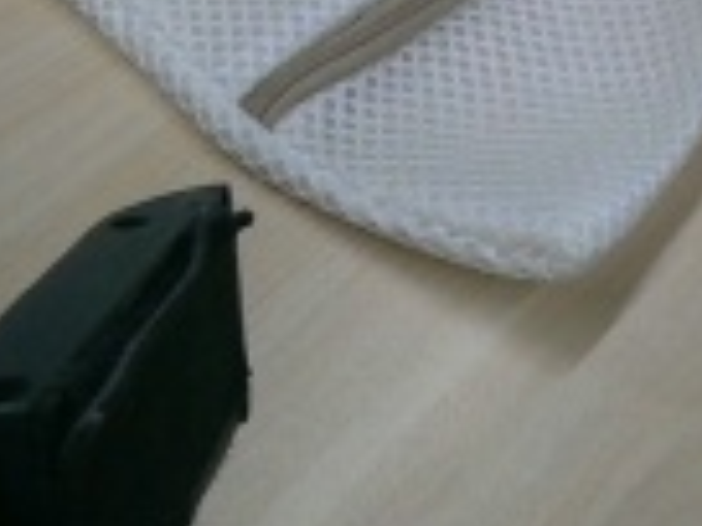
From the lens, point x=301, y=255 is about 8 inches away.
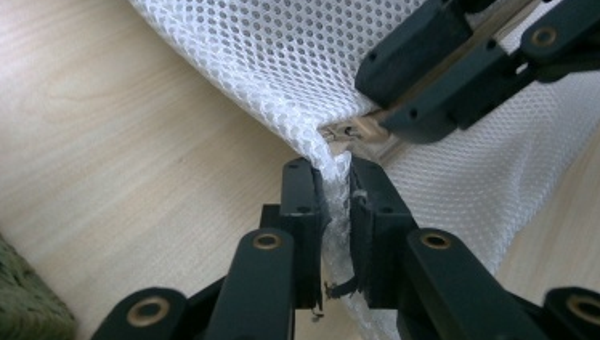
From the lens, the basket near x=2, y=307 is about 3 inches away.
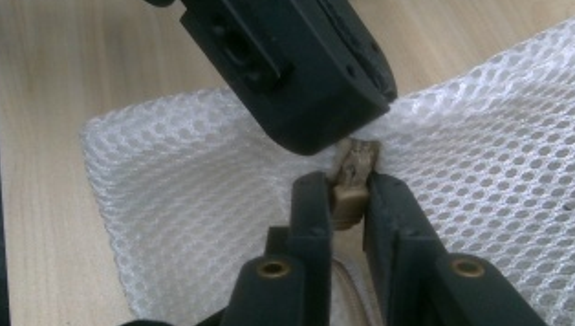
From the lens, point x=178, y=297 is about 5 inches away.
